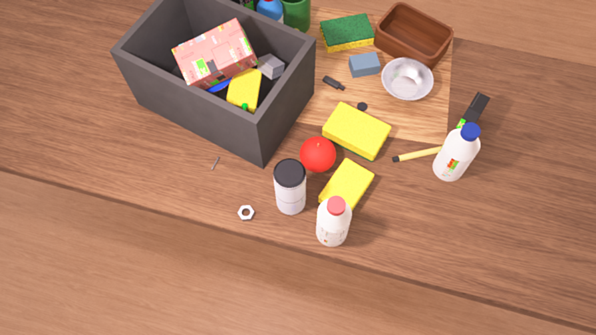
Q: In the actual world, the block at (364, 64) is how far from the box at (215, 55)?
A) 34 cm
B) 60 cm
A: A)
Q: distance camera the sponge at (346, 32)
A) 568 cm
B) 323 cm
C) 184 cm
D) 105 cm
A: D)
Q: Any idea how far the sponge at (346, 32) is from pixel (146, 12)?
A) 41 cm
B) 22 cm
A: A)
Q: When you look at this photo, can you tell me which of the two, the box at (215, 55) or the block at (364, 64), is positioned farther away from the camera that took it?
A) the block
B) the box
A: A)
